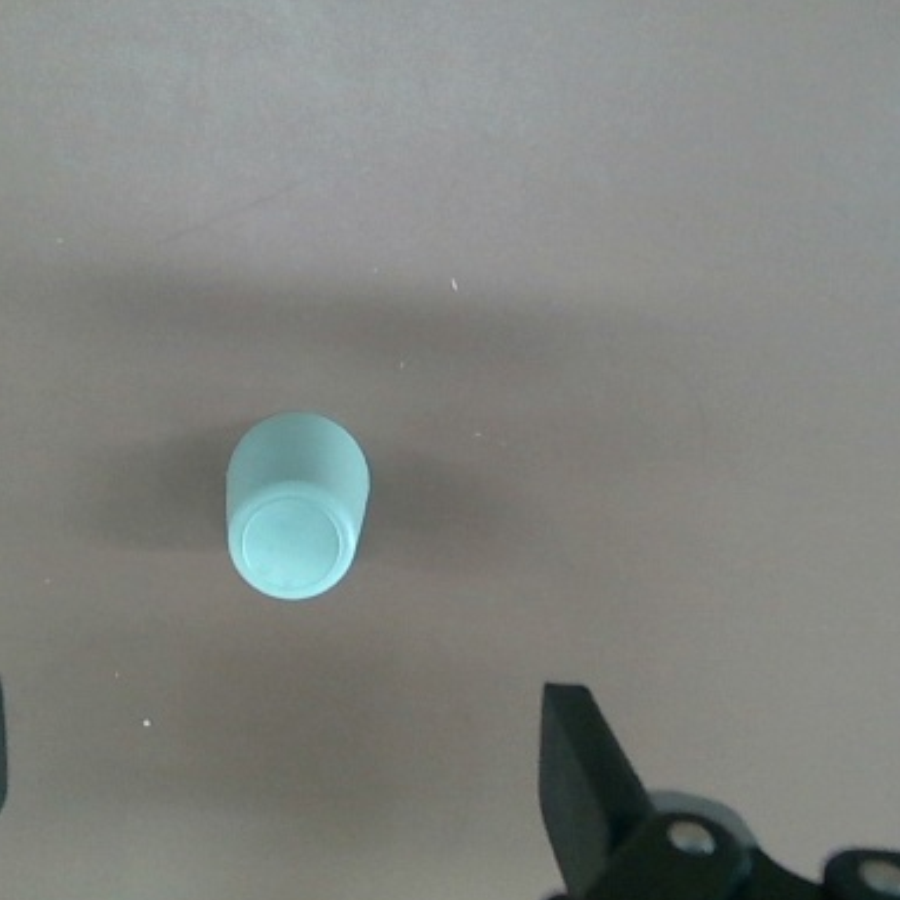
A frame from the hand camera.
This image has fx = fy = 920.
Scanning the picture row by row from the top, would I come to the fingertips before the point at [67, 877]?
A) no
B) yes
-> B
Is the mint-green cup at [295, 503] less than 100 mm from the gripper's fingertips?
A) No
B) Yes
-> A
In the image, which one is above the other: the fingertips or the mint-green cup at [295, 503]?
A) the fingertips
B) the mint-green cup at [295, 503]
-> B
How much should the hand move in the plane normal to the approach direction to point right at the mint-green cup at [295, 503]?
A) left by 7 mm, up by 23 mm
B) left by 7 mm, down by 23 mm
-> B
